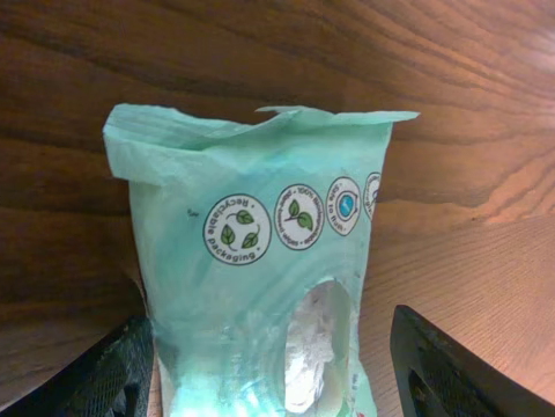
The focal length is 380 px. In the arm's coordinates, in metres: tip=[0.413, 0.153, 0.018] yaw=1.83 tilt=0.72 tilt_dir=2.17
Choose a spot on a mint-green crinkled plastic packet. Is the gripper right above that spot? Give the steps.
Mint-green crinkled plastic packet: pixel (256, 195)
Spot straight below the gripper: (262, 344)
Error right in the image ≈ -0.007 m
Error up in the image ≈ 0.040 m
Image right, in the arm's axes = (cos(yaw), sin(yaw)) = (cos(1.83), sin(1.83)) = (-0.256, 0.967)
Image up, in the arm's axes = (-sin(yaw), cos(yaw)) = (-0.967, -0.256)
Move = error right × image right + error up × image up = -0.007 × (-0.256, 0.967) + 0.040 × (-0.967, -0.256) = (-0.037, -0.017) m
Goal = tip + move = (0.413, 0.153) + (-0.037, -0.017) = (0.376, 0.136) m
Distance to move = √((-0.037)² + (-0.017)²) = 0.041 m
Lined up (within 0.02 m)? 0.041 ≥ 0.02, so no
